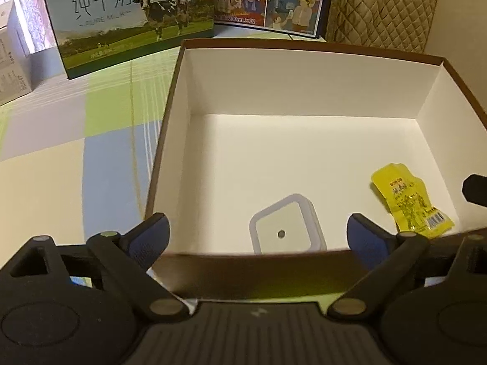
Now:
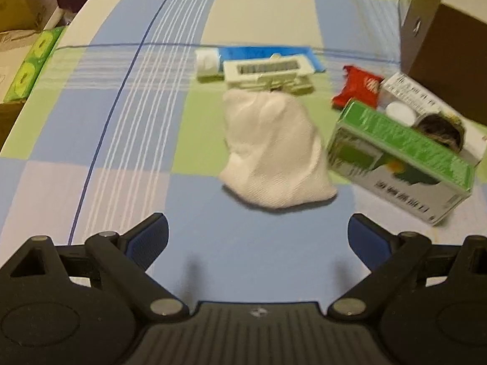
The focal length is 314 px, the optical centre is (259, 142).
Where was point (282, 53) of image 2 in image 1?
hidden
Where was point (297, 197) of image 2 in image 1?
out of view
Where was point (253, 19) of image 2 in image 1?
[21, 225]
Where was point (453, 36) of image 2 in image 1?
[186, 270]
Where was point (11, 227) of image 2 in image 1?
out of view
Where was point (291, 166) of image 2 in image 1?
out of view
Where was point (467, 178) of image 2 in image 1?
out of view
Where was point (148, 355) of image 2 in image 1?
on the gripper
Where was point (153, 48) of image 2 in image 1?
out of view
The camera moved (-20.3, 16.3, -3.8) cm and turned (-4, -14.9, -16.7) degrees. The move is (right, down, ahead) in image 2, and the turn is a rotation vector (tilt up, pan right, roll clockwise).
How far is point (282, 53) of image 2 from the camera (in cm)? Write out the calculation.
In image 1: hidden, so can't triangulate
Estimated depth ~ 34.0 cm
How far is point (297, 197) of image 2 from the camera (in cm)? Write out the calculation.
In image 1: out of view, so can't triangulate
Estimated depth ~ 22.1 cm
